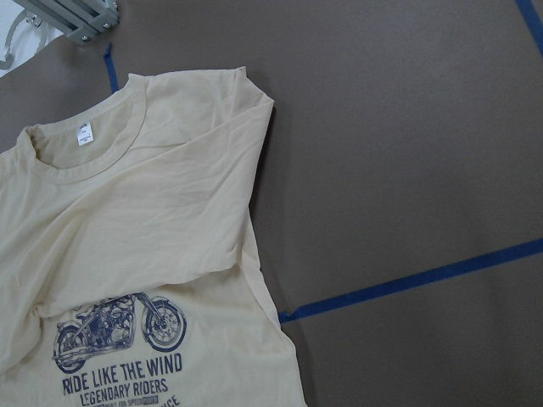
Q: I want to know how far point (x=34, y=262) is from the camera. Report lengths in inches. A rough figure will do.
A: 18 inches
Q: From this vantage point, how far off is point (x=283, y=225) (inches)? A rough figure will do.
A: 14 inches
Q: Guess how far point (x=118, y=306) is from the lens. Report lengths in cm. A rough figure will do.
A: 41 centimetres
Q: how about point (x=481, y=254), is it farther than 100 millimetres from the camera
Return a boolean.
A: true
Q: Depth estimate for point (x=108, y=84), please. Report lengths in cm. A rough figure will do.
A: 46 centimetres
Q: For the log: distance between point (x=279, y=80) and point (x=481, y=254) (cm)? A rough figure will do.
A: 24 centimetres
